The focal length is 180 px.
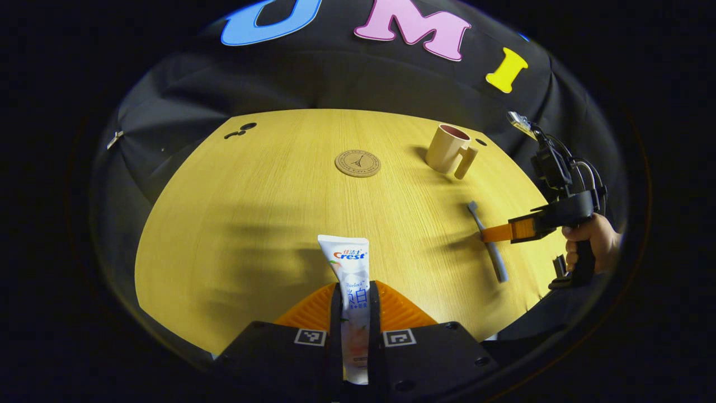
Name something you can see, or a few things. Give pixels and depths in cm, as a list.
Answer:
- toothbrush (496, 261): 22.6 cm
- white toothpaste tube (351, 268): 13.2 cm
- cup (446, 149): 31.6 cm
- wooden desktop (251, 224): 22.9 cm
- round cork coaster (358, 163): 34.2 cm

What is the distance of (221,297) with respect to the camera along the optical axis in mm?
150

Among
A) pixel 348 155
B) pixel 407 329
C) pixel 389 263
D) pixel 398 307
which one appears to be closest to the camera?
pixel 407 329

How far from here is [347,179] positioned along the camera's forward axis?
1.031 ft

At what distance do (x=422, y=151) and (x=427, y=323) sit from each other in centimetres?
43.3

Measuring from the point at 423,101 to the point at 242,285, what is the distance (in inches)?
28.53

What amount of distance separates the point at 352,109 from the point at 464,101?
43.0cm

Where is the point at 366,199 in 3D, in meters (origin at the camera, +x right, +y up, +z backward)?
(0.014, 0.012, -0.289)

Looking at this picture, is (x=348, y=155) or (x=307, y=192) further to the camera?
(x=348, y=155)

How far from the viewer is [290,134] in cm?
39.8

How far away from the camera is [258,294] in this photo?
167 millimetres

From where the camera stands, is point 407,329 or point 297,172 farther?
point 297,172

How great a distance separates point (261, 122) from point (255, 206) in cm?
36.8

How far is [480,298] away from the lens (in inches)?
7.41

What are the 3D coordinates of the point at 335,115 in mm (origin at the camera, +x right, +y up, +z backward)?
(-69, 323, -498)

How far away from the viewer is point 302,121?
45.2 centimetres

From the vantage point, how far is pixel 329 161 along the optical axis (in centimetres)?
34.1

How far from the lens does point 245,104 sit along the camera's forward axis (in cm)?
42.6
